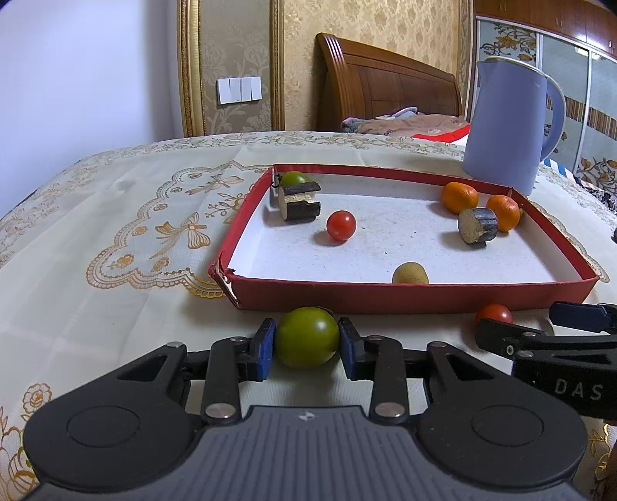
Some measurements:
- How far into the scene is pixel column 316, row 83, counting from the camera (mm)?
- About 1135 mm.
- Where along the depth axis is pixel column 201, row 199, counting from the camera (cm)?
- About 32.8 cm.
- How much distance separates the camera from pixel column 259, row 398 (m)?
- About 0.135 m.
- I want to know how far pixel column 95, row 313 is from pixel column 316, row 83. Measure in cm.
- About 128.1 cm.
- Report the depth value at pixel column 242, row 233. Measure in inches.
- About 8.8 in.
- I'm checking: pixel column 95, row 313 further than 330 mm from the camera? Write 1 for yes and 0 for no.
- 0
